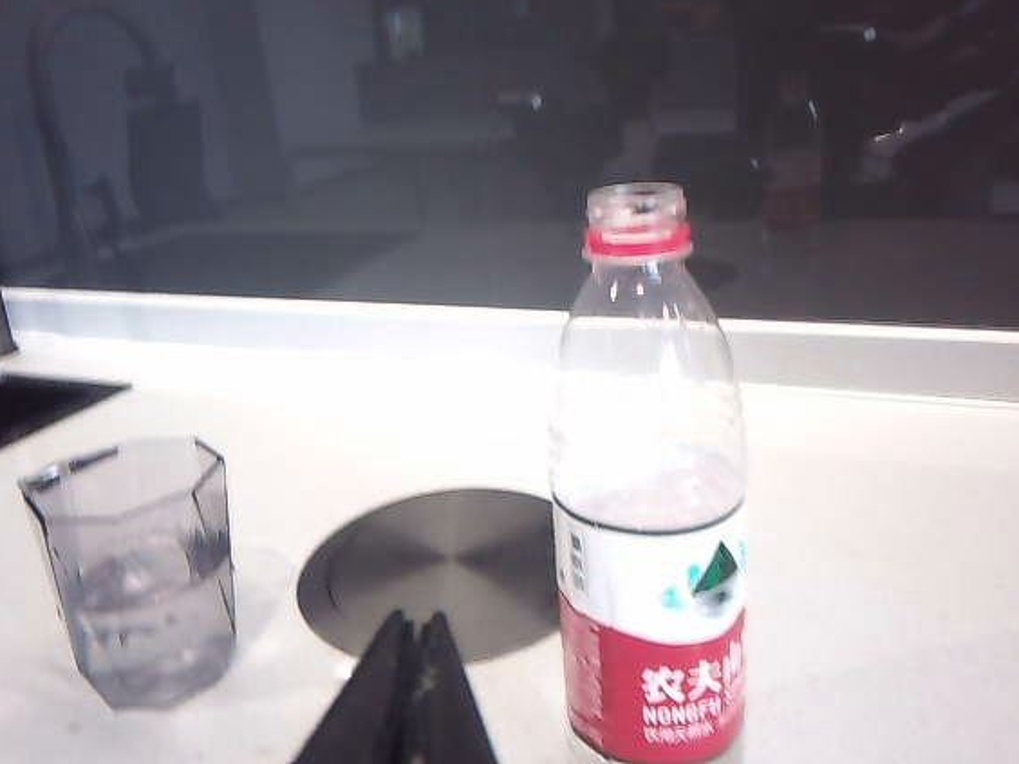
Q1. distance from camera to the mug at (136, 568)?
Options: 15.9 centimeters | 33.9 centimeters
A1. 33.9 centimeters

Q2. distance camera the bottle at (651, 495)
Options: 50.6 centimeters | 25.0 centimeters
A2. 25.0 centimeters

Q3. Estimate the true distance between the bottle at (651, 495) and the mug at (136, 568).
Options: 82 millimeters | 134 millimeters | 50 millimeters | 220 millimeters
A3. 220 millimeters

